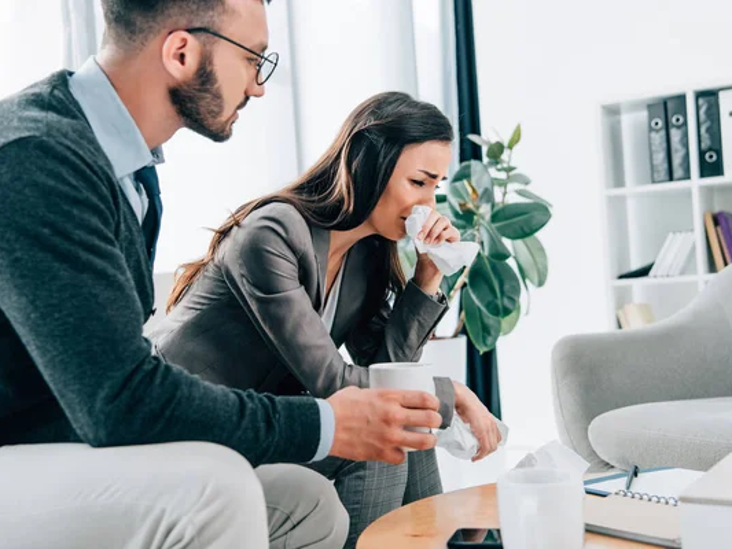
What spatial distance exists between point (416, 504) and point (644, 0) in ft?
10.00

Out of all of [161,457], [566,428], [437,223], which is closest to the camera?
[161,457]

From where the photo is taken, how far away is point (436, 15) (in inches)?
155

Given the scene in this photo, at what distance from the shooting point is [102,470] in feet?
2.79

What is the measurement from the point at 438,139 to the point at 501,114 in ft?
7.67

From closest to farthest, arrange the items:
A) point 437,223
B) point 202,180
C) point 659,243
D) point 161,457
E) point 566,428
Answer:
point 161,457 → point 437,223 → point 566,428 → point 202,180 → point 659,243

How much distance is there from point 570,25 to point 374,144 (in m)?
2.41

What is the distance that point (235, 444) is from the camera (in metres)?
0.92

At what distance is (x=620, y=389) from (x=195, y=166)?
1.52 metres

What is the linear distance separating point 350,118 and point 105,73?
732 mm

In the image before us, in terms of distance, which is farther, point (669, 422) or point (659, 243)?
point (659, 243)

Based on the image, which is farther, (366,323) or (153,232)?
(366,323)

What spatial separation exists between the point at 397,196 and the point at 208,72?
0.66 m

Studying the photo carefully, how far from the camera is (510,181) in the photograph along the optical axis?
3177 mm

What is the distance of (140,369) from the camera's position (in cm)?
88

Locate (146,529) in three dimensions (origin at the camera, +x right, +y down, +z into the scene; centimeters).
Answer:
(-21, 25, 84)

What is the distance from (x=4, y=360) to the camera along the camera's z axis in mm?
947

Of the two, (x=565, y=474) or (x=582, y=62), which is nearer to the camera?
(x=565, y=474)

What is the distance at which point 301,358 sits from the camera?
4.91 feet

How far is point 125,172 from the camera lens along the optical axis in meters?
1.08

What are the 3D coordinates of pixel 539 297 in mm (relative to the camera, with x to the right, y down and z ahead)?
(774, 101, 3876)

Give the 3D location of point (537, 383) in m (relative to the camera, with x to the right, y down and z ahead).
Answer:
(0.77, 0.49, 3.91)

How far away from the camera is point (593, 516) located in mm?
1013
